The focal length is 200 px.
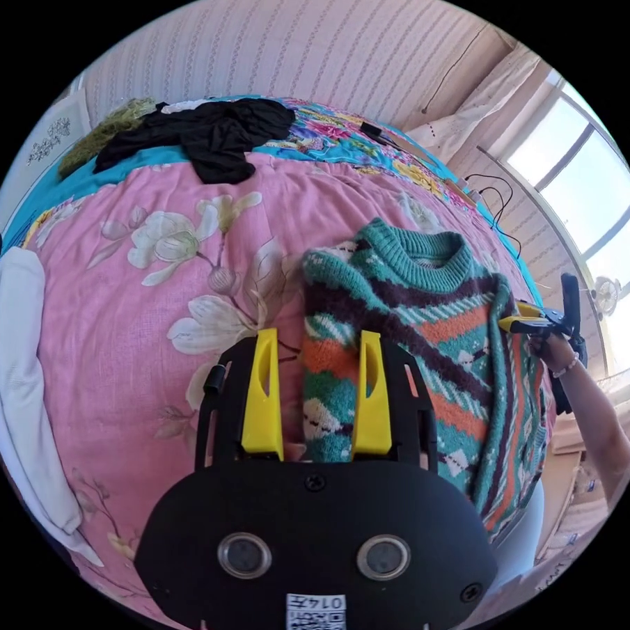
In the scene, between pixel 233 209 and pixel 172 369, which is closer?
pixel 172 369

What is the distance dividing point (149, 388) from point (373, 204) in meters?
0.426

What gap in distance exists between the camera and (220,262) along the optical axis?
0.214 meters

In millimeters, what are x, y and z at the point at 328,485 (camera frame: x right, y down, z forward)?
(3, 47, 42)

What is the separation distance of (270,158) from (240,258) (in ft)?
0.953

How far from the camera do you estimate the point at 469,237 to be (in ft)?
1.589

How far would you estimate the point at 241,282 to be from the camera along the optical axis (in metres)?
0.213

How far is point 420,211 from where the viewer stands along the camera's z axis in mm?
390

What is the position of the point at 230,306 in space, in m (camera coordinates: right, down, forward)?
(-0.089, -0.010, 0.197)

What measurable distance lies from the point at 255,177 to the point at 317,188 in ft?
0.355

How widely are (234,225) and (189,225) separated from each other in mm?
61

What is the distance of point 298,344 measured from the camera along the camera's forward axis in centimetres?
18.7

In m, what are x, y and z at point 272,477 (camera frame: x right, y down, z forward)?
(-0.013, 0.046, 0.044)

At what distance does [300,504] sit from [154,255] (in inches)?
10.47

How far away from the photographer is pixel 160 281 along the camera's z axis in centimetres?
17.7

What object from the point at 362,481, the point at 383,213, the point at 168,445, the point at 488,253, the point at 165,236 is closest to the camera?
the point at 362,481

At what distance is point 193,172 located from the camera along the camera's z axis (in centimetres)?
27.2

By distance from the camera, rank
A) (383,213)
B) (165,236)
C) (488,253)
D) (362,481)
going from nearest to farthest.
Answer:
(362,481) < (165,236) < (383,213) < (488,253)

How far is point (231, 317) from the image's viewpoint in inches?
7.56

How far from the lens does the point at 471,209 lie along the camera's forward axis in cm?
71.3

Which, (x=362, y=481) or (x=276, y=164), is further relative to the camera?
(x=276, y=164)

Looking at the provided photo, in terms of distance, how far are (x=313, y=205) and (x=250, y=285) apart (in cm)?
16.6
